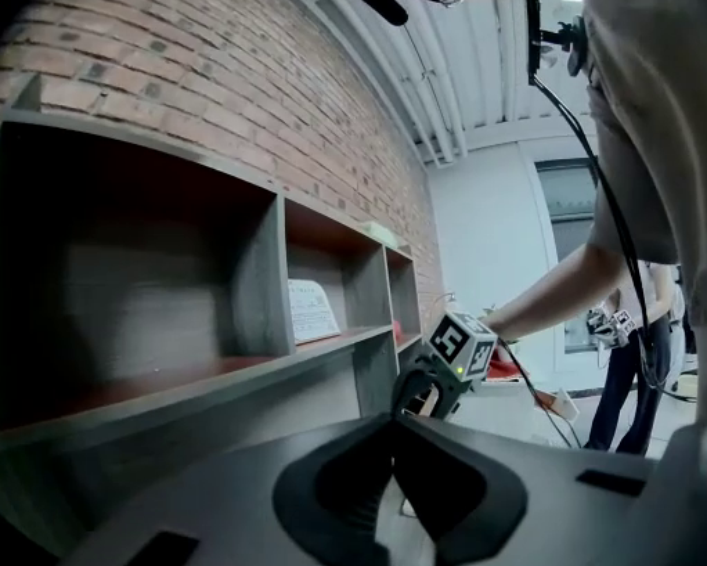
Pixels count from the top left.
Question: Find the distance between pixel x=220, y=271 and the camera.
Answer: ~12.6 inches

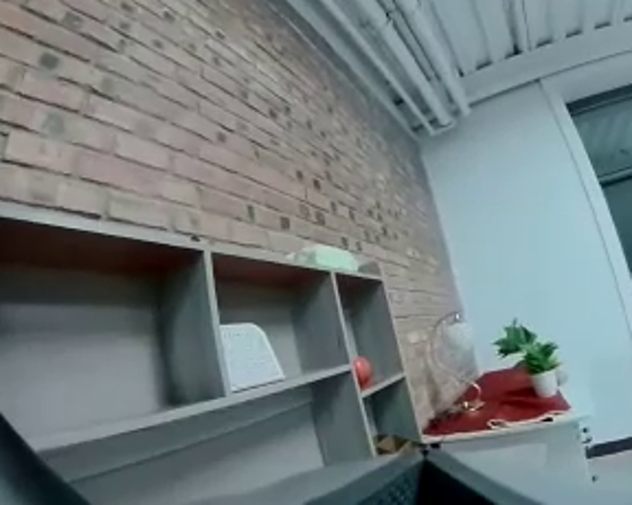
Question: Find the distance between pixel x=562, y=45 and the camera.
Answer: ~72.1 inches

